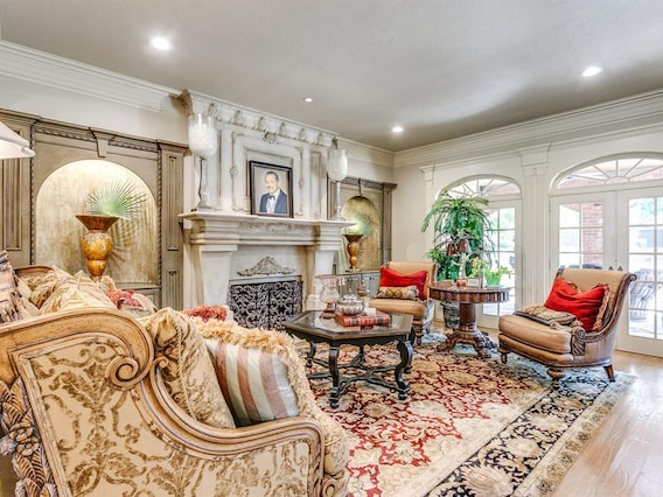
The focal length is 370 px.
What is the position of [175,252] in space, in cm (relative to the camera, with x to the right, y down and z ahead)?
(-163, 4, 392)

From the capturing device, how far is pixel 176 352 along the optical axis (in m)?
0.90

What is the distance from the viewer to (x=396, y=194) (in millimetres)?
6302

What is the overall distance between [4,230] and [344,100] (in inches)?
130

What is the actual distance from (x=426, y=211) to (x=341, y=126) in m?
1.95

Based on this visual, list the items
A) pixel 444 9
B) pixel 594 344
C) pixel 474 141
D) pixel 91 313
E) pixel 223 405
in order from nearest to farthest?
pixel 91 313, pixel 223 405, pixel 444 9, pixel 594 344, pixel 474 141

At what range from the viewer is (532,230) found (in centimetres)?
469

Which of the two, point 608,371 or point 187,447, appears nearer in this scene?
point 187,447

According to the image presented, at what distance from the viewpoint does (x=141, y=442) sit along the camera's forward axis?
88 cm

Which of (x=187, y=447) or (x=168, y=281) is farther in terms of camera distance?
(x=168, y=281)

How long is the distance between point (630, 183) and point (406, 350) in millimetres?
3353

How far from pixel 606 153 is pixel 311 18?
3642 mm

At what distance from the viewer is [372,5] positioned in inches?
95.6

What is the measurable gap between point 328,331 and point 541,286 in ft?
11.0

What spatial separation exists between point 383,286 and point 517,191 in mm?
2252

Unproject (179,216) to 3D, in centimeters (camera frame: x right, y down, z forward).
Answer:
(-159, -34, 390)

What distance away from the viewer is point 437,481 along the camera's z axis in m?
1.78

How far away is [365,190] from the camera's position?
5935mm

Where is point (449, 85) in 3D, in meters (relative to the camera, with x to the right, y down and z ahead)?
(1.18, -1.61, 3.62)

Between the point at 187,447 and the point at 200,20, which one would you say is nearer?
the point at 187,447

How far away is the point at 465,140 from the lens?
5327mm

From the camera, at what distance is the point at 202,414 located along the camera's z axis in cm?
97

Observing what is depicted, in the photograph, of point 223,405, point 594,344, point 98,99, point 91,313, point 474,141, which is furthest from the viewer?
point 474,141
